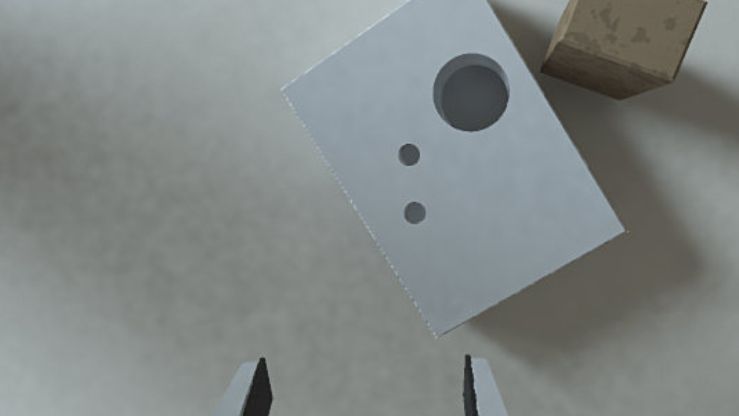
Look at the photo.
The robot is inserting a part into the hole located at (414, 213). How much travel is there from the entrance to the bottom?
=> 0.004 metres
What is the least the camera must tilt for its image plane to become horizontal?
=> 14 degrees
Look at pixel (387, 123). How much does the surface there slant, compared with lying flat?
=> 0 degrees
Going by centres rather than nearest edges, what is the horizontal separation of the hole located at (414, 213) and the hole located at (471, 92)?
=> 0.035 metres
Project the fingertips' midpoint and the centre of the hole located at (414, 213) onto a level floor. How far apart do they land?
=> 0.027 metres
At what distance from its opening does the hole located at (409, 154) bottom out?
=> 0.005 metres
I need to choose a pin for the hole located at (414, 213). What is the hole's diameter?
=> 0.006 metres
